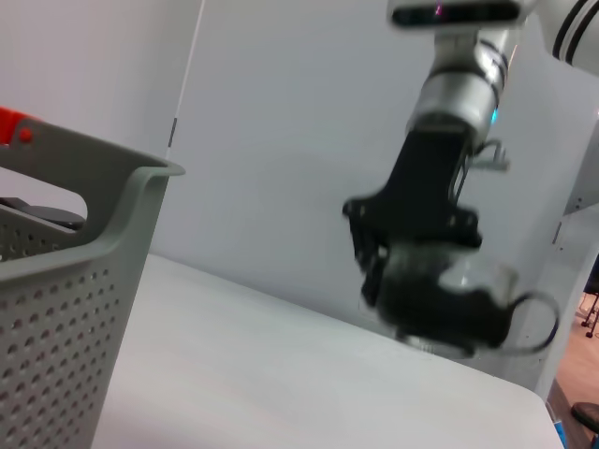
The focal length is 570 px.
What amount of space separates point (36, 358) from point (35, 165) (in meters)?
0.171

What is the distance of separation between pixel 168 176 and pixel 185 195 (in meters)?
0.546

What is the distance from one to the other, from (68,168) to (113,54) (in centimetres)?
35.8

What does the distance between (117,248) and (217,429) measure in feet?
0.737

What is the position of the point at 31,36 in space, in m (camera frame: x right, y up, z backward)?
(-0.246, 0.181, -0.542)

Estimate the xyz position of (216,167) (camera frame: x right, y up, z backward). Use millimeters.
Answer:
(-112, 89, -832)

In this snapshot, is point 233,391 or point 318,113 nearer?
point 233,391

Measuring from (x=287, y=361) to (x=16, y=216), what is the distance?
0.319 metres

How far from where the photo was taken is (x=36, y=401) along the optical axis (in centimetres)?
25.1

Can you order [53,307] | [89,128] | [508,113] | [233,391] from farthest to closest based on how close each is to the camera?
[508,113], [89,128], [233,391], [53,307]

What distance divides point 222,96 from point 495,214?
41.6 centimetres

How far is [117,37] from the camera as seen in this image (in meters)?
0.670

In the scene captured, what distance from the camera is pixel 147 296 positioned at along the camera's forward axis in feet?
2.208

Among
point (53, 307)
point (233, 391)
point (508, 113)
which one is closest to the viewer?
point (53, 307)

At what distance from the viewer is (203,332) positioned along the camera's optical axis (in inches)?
24.06

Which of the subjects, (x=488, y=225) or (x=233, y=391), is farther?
(x=488, y=225)

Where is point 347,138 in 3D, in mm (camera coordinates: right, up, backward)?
(76, 125, -795)

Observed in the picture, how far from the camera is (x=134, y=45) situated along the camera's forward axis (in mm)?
705

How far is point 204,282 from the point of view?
2.588ft

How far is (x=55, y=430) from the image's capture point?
10.97 inches

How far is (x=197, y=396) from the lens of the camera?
18.63 inches

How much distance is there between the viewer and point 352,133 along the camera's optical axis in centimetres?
79.3

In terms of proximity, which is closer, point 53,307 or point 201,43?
point 53,307
